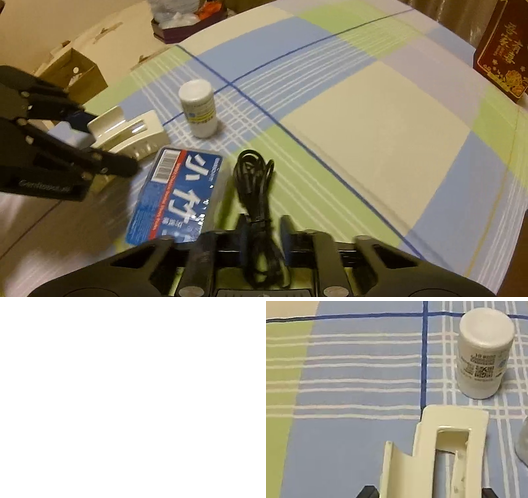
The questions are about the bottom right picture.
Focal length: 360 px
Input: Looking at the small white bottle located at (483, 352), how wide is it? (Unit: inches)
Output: 1.0
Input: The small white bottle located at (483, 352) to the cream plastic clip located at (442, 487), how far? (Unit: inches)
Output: 2.5
